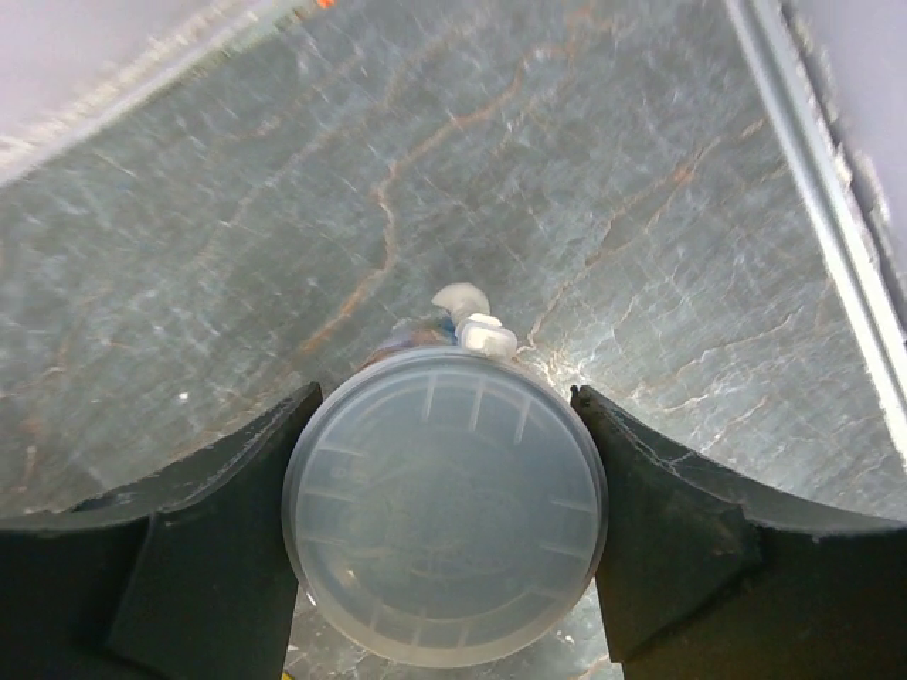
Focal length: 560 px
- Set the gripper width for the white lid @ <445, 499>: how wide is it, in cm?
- It's about 6.2 cm across.
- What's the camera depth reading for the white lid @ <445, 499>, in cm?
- 10.7 cm or so.
